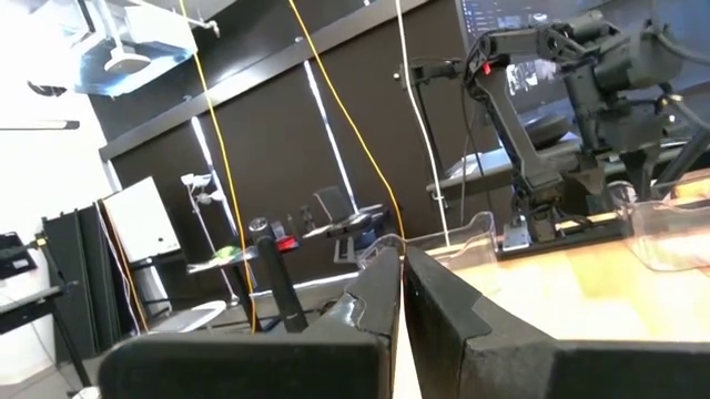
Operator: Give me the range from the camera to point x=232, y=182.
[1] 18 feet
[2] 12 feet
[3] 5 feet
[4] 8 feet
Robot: 2
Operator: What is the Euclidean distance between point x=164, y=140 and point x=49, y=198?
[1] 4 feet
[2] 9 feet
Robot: 1
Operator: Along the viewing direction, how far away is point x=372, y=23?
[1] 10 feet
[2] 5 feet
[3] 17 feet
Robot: 1
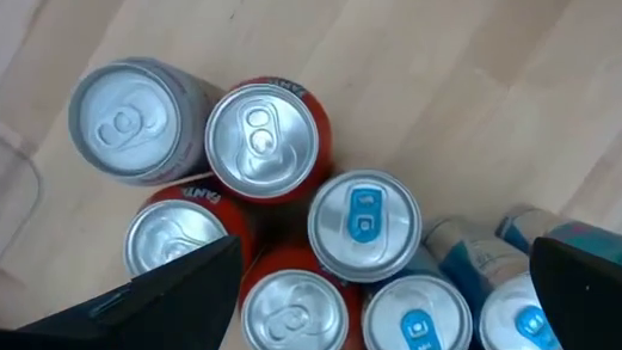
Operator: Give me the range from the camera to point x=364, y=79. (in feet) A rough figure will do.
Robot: 1 foot
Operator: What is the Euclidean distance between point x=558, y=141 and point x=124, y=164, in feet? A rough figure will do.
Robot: 1 foot
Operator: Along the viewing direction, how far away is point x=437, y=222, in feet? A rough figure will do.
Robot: 1 foot
